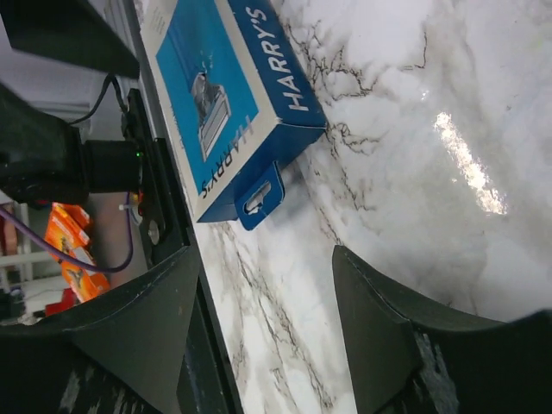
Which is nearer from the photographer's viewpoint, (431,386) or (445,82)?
(431,386)

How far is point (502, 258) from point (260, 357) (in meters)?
0.19

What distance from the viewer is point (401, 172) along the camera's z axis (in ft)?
0.49

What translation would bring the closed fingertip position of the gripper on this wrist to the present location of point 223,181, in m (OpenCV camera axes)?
(-0.027, -0.036, 0.055)

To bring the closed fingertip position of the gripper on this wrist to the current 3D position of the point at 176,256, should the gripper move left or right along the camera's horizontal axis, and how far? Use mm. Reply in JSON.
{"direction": "left", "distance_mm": 32}

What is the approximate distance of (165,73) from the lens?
0.876 feet

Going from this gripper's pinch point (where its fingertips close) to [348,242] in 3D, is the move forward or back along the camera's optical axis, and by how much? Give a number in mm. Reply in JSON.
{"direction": "forward", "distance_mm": 27}

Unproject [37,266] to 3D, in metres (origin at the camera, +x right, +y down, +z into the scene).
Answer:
(-1.289, 0.306, 1.792)

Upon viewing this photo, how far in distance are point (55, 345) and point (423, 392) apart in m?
0.06

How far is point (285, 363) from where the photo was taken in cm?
23.0

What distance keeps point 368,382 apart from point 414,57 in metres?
0.12

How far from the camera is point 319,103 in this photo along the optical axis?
0.18 metres

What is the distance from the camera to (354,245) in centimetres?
17.4

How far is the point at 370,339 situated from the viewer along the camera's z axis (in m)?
0.09

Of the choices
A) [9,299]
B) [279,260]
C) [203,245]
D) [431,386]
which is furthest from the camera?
[9,299]

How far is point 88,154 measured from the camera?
0.37 meters

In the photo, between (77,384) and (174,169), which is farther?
(174,169)

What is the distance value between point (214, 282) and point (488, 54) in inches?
10.15

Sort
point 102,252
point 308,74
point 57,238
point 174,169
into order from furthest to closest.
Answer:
point 57,238 > point 102,252 > point 174,169 > point 308,74

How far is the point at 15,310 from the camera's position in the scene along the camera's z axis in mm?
1832

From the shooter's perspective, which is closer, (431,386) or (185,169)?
(431,386)

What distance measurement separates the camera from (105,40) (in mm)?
193

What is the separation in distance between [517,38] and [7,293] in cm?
237.6

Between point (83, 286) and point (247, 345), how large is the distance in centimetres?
57.9

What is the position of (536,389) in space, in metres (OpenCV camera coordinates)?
(0.028, 0.020, 0.037)

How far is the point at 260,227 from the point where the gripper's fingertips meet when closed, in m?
0.09

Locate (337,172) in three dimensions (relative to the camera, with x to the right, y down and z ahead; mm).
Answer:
(31, -19, 179)
